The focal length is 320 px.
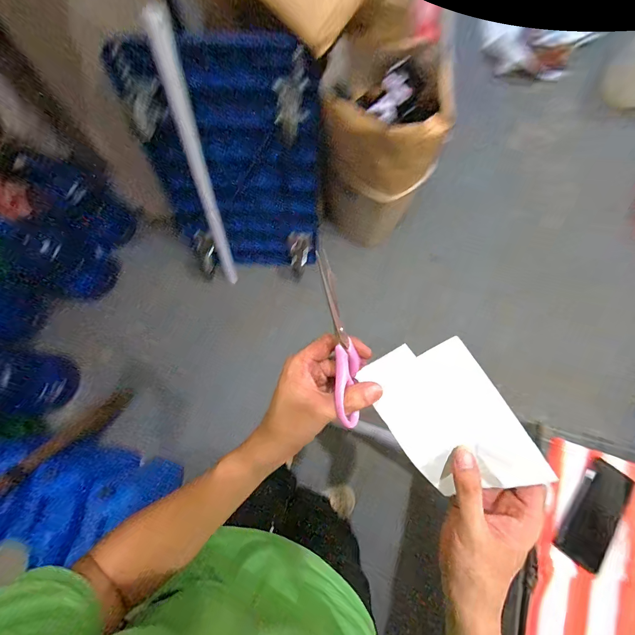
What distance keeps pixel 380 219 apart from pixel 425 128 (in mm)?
549

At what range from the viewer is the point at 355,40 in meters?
0.84

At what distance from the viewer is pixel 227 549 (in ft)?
1.63

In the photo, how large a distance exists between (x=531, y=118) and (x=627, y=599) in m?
2.46

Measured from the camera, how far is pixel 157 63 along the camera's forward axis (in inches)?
32.82

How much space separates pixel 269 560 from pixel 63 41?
3.675 feet

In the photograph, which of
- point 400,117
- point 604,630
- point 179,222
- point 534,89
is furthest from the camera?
point 534,89

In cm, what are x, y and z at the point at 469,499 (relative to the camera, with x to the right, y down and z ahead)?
(12.5, 15.0, 26.3)

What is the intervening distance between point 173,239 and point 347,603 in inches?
51.26

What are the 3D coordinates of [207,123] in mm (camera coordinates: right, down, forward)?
(-352, -624, 1027)

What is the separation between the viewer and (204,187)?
116.0 centimetres

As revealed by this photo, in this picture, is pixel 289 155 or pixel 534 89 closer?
pixel 289 155

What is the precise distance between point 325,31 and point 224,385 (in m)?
1.35

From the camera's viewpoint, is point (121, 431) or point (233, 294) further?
point (233, 294)

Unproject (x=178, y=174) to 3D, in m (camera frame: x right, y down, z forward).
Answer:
(-0.502, -0.517, 1.152)

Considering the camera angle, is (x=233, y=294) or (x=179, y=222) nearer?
(x=179, y=222)

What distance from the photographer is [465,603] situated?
0.852 feet

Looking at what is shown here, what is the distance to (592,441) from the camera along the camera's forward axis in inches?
22.13

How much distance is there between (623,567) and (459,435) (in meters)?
0.51

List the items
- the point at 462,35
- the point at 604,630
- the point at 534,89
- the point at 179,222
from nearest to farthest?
1. the point at 604,630
2. the point at 179,222
3. the point at 462,35
4. the point at 534,89

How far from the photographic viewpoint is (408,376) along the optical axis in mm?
287

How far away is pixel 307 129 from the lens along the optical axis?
115.1 centimetres

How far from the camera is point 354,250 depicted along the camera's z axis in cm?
147.5
